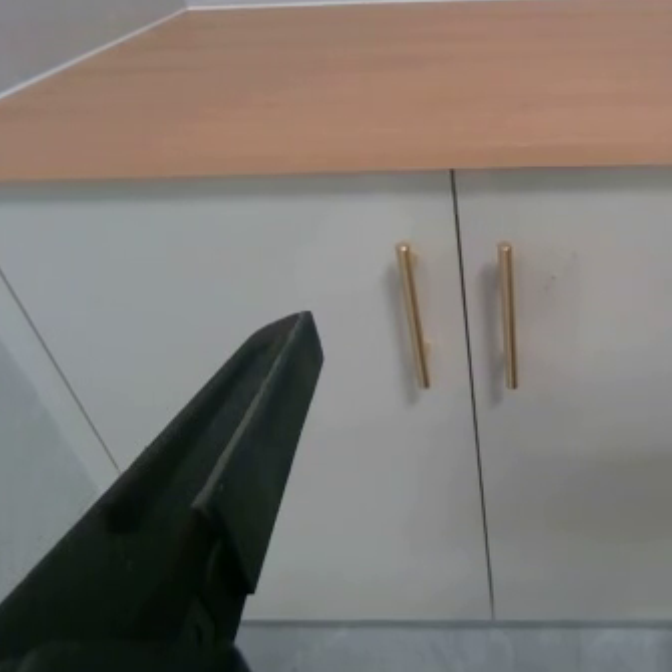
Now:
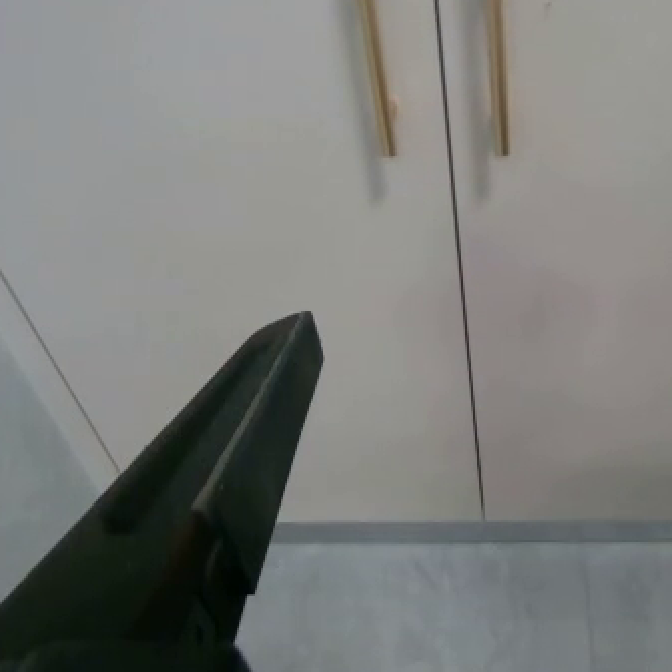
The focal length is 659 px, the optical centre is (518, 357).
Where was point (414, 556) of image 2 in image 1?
[430, 639]
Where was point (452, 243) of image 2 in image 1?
[470, 431]
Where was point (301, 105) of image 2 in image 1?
[354, 345]
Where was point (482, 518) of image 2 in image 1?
[491, 618]
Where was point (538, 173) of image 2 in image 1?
[541, 387]
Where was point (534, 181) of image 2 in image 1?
[537, 392]
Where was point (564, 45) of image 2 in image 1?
[562, 308]
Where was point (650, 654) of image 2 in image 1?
out of view
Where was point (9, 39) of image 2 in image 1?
[130, 305]
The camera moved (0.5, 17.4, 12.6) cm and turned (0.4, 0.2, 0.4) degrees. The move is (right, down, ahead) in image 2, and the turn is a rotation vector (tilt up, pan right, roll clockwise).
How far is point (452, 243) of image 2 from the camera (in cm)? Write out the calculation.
Same point in image 1: (470, 431)
Lens distortion: small
Without the rotation = (470, 431) rotated by (-0.4, -0.2, -0.4) degrees = (468, 436)
Disparity in y = 436 − 243 = 193 px
Pixels from centre = 436 − 357 = 79 px
Depth = (focal length × move down − pixels from centre × move ahead) ÷ disparity = (659 × 17.4 − 79 × 12.6) ÷ 193 = (11466.6 − 995.4) ÷ 193 = 10471.2 ÷ 193 = 54.3 cm
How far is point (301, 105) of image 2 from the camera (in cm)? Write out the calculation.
Same point in image 1: (354, 345)
Lens distortion: small
Without the rotation = (354, 345) rotated by (-0.4, -0.2, -0.4) degrees = (352, 351)
Disparity in y = 351 − 105 = 246 px
Pixels from centre = 351 − 357 = -6 px
Depth = (focal length × move down − pixels from centre × move ahead) ÷ disparity = (659 × 17.4 − (-6) × 12.6) ÷ 246 = (11466.6 − (-75.6)) ÷ 246 = 11542.2 ÷ 246 = 46.9 cm
